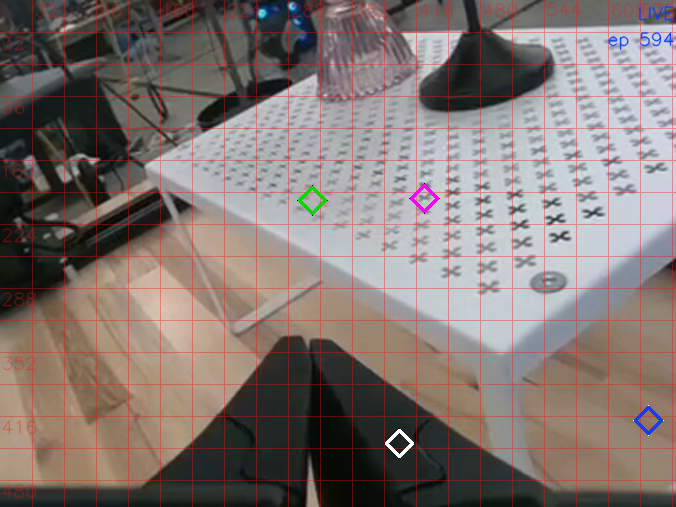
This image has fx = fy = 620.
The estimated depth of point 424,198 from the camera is 26.2 centimetres.
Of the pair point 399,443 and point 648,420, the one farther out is point 648,420.
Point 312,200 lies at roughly 29.2 centimetres from the camera.
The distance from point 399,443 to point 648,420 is 30.9 centimetres.
